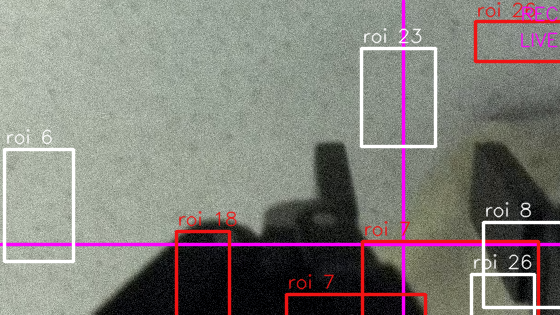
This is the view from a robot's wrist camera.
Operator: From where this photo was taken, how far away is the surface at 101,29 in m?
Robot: About 0.237 meters.
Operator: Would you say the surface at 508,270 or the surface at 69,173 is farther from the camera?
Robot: Probably the surface at 69,173.
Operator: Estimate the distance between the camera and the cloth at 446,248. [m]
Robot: Looks like 0.246 meters.
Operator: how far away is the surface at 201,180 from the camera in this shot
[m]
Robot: Its depth is about 0.254 meters.
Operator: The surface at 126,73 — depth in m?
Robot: About 0.242 meters.
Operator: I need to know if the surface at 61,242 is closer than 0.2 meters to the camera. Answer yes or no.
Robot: no
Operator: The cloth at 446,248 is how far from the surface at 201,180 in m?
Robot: approx 0.092 meters
